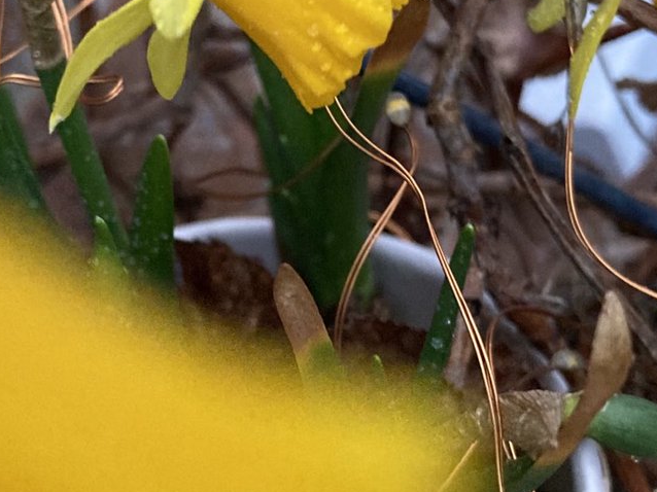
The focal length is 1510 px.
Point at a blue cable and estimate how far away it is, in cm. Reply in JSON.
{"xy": [472, 118], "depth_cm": 29.2}
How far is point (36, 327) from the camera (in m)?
0.186
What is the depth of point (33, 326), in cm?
18.6
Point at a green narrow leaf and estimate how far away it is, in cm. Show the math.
Position in the image: (312, 188)
Edge pixels: (257, 50), (337, 300)
Size in pixels = √((337 − 257)² + (300 − 50)²) = 262 px
Physical size ≈ 4.7 cm
Distance = focal length × physical size ÷ size in pixels = 1510 × 4.7 ÷ 262 = 27.1 cm
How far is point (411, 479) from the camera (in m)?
0.201
